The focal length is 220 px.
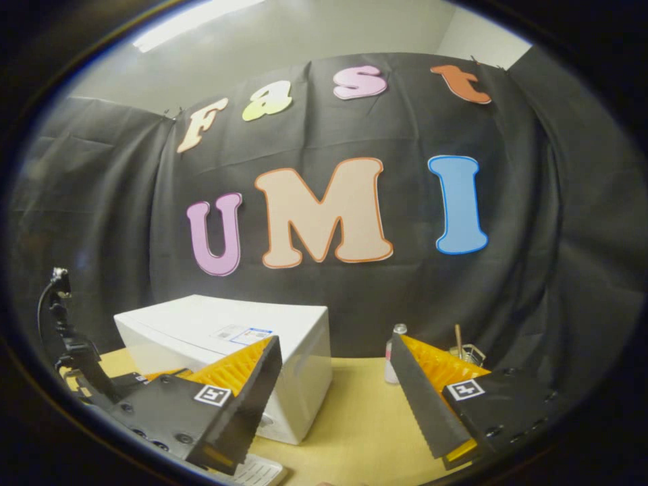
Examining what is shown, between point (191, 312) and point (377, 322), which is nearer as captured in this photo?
point (191, 312)

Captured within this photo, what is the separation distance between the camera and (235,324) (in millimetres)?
342

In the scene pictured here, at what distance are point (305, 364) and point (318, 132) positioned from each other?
2.165ft

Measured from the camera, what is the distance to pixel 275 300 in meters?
0.605

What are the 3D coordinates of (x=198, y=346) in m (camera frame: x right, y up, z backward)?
(-0.188, -0.171, -0.244)

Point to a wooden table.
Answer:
(359, 419)

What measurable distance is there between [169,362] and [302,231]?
1.556 ft

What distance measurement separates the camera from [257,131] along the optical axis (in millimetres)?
634

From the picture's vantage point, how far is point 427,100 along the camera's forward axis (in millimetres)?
485

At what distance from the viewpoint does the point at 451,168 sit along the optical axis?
1.570ft

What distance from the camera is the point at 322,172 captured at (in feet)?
1.867

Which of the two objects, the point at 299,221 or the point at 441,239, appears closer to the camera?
the point at 441,239

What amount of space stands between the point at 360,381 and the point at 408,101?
916 mm

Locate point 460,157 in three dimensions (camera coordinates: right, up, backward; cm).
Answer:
(37.7, 27.4, -47.0)

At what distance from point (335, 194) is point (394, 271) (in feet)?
0.898

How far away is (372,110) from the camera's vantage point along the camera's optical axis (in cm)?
53.5

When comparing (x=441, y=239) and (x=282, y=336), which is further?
(x=441, y=239)

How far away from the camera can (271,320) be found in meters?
0.369
